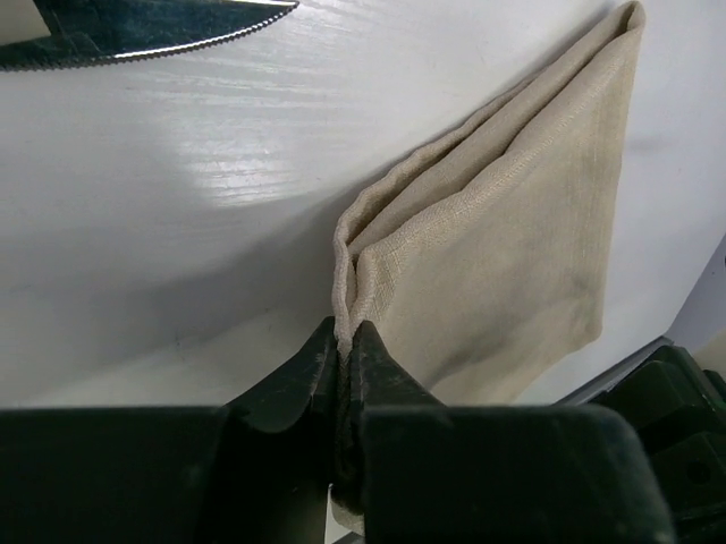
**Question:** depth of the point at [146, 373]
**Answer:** 138 millimetres

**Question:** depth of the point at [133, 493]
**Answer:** 30 millimetres

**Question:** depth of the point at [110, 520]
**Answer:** 29 millimetres

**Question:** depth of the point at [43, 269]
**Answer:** 107 millimetres

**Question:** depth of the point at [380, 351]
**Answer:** 109 millimetres

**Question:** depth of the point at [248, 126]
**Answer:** 121 millimetres

